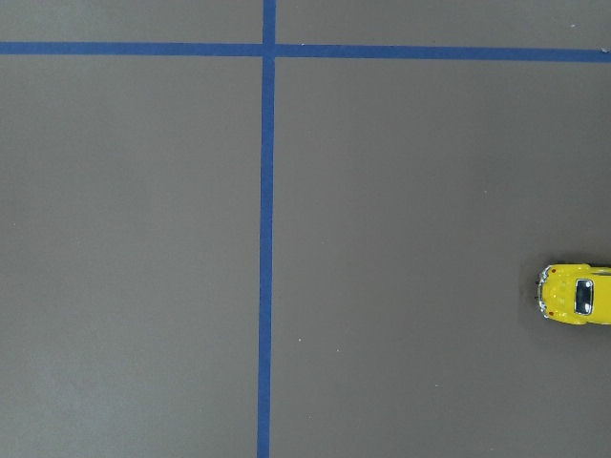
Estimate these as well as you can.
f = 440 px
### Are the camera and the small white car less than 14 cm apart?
Not in this picture.

